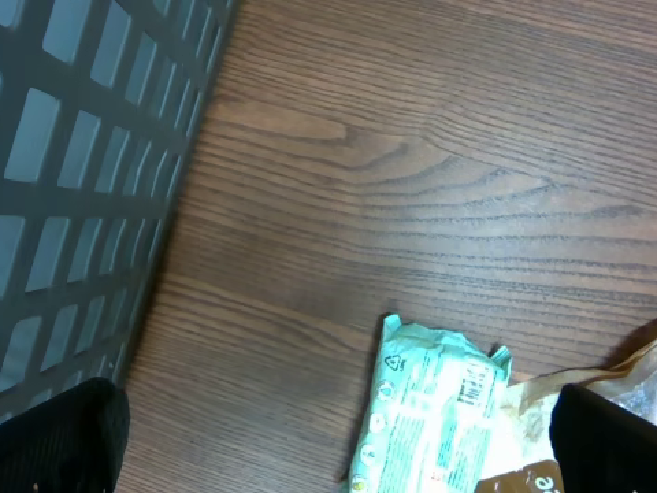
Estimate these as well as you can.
The teal packet: which way does the grey basket at (52, 91) have to move to get there, right or left?
Right
Would getting the grey basket at (52, 91) to the teal packet involve moving it closer to the camera or farther from the camera?
Farther
Take the teal packet as the reference point: in the frame, is the grey basket at (52, 91) up or down from it?
Up
